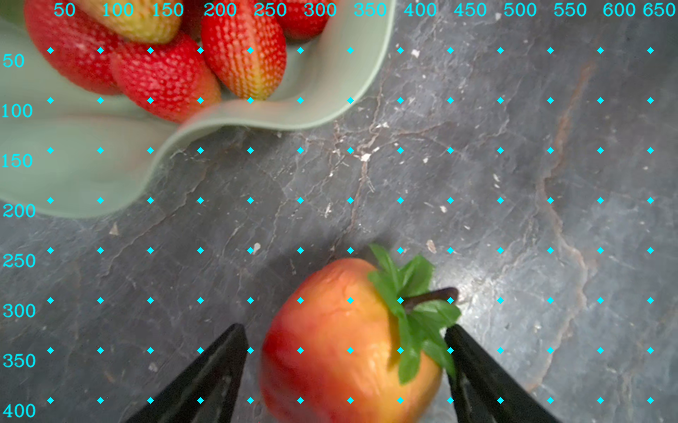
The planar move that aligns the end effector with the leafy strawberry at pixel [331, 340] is 0.003 m left and 0.022 m up.
